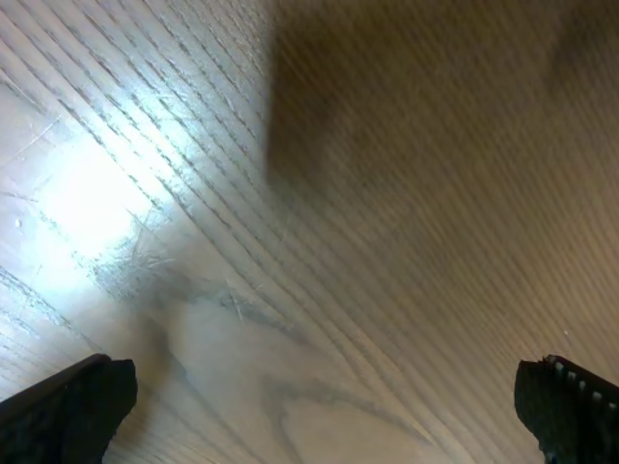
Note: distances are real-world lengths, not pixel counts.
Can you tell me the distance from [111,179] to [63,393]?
0.106 metres

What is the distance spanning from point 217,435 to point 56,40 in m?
0.200

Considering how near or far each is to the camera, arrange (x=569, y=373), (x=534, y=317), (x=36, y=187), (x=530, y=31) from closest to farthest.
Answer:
(x=569, y=373) → (x=530, y=31) → (x=36, y=187) → (x=534, y=317)

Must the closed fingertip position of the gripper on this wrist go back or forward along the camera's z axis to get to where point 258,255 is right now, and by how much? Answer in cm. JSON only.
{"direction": "forward", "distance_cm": 8.8}

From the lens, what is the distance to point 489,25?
0.144 m

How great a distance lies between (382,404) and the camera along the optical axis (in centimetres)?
22.6

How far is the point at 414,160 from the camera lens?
166 millimetres

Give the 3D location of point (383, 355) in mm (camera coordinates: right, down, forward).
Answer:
(38, 62, 210)

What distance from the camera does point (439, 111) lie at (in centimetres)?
15.7

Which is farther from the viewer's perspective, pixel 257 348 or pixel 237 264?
pixel 257 348

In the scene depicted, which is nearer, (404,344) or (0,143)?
(0,143)

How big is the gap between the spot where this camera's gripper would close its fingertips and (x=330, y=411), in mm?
147

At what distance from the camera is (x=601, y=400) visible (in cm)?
7.1

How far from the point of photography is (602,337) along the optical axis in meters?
0.211

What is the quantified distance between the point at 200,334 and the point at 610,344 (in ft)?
0.695

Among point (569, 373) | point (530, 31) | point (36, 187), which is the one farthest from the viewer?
point (36, 187)

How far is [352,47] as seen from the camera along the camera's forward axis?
147 millimetres

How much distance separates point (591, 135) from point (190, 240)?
0.557ft

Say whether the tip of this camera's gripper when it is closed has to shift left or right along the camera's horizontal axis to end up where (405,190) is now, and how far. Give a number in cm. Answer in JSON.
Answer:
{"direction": "right", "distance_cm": 3.6}

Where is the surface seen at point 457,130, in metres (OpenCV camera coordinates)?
(0.058, -0.040, 0.161)

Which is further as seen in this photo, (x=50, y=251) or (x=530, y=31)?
(x=50, y=251)

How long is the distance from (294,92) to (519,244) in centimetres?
11.9

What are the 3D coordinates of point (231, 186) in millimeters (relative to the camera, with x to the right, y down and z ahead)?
(-31, -18, 169)

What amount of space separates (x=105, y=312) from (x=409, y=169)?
0.149 meters

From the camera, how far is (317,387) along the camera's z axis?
0.718 ft

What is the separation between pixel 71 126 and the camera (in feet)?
0.514

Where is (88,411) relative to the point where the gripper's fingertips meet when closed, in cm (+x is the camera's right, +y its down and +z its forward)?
(-4.8, 0.2, -1.0)
